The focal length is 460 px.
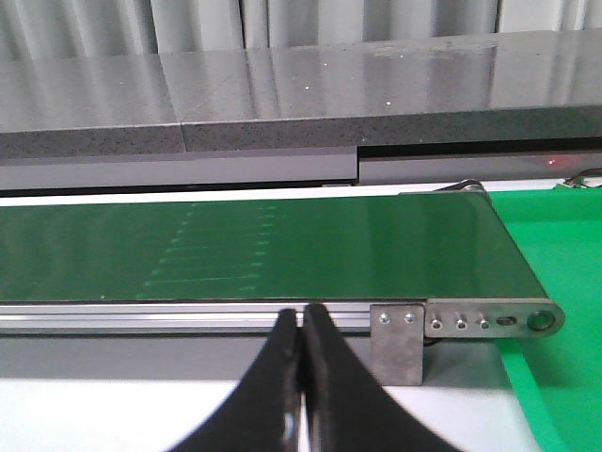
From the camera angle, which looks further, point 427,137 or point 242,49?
point 242,49

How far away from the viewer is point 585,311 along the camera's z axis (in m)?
0.37

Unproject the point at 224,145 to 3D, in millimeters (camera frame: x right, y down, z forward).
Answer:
(-95, -89, 594)

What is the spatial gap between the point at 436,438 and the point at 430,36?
120.8 centimetres

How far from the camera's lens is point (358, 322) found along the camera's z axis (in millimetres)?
302

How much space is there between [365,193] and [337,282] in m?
0.30

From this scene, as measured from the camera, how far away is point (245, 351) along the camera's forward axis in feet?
1.19

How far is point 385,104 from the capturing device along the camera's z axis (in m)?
0.60

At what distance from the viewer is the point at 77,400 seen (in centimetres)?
32.9

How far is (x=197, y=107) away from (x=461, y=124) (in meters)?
0.35

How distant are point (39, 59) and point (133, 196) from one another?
2.582ft

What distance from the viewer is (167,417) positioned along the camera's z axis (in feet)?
1.02

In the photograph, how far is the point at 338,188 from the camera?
617 millimetres

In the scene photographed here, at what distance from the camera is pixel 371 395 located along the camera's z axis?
2.94 inches

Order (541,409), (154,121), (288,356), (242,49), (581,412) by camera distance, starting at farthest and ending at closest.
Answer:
(242,49) → (154,121) → (581,412) → (541,409) → (288,356)

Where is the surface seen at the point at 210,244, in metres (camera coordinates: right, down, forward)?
(-0.070, 0.023, 0.369)

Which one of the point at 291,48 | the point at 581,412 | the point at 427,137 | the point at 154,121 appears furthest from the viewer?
the point at 291,48

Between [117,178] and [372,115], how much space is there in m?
0.36

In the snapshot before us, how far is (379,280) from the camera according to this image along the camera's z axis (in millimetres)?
311

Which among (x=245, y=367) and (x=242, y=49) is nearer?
(x=245, y=367)

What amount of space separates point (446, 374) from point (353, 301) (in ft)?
0.31

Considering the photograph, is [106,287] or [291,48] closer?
[106,287]

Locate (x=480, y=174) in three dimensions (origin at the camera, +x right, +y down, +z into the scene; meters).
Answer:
(0.236, -0.052, 0.603)
